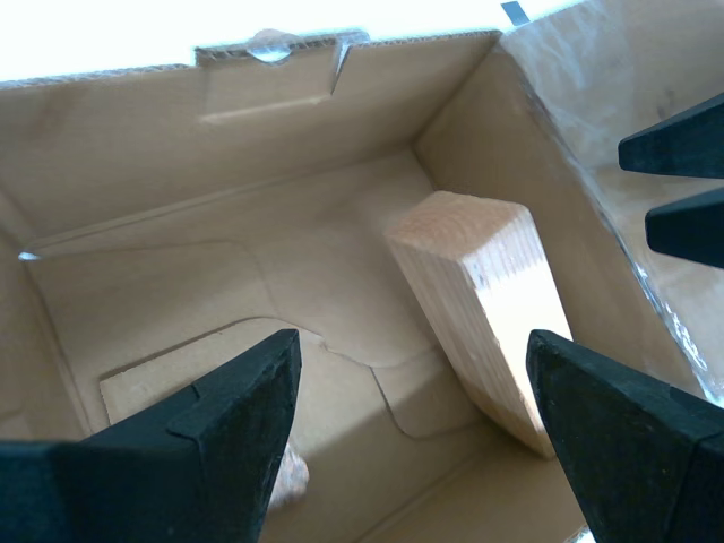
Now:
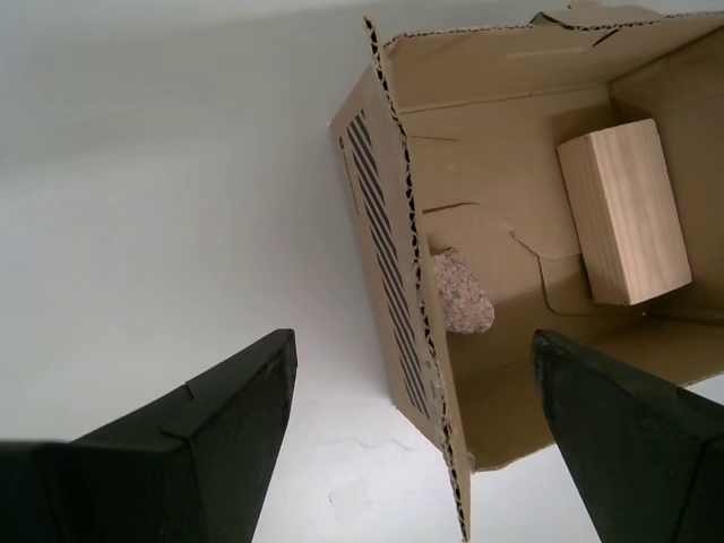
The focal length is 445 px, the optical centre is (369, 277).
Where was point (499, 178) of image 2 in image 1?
[290, 277]
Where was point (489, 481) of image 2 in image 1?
out of view
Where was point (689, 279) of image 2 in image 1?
hidden
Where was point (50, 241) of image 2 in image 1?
out of view
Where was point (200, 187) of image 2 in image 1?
out of view
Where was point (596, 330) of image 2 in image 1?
[479, 447]
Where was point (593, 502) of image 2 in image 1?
on the gripper
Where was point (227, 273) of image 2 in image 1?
out of view
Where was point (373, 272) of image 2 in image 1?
hidden
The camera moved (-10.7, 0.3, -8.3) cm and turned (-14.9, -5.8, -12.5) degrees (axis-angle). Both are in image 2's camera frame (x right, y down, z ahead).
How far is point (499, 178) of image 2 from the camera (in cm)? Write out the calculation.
Same point in image 1: (290, 277)
Lens distortion: small
Corrected for the turn = (290, 277) rotated by (14.9, 5.8, 12.5) degrees = (348, 147)
Parallax in x = 348 - 499 = -151 px
Pixels from centre = 348 - 369 = -21 px
Depth = (focal length · move right - pixels from centre · move ahead) / parallax = (445 · (-10.7) - (-21) · (-8.3)) / (-151) = (-4761.5 - 174.3) / (-151) = -4935.8 / (-151) = 32.7 cm
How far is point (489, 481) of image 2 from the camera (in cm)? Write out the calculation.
Same point in image 1: out of view, so can't triangulate
Estimated depth ≈ 33.9 cm
